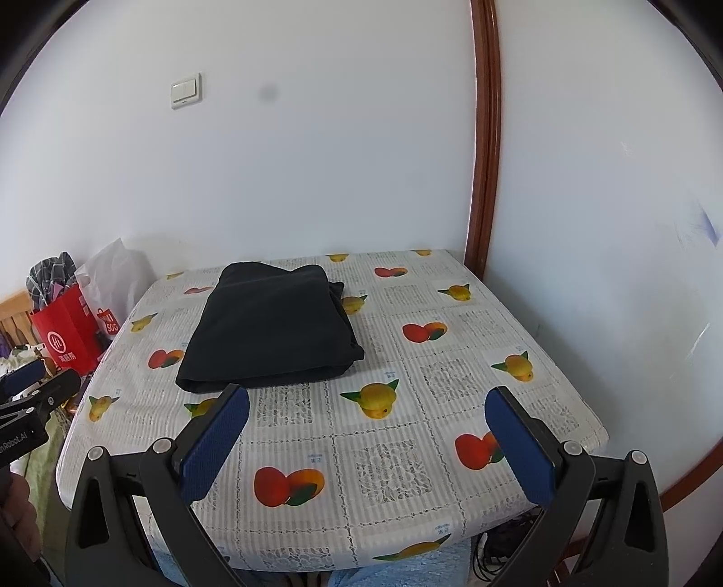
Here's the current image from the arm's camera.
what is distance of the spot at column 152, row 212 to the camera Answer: About 59.0 centimetres
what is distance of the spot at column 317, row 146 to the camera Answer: About 61.3 centimetres
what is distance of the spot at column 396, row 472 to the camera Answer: About 28.3 centimetres
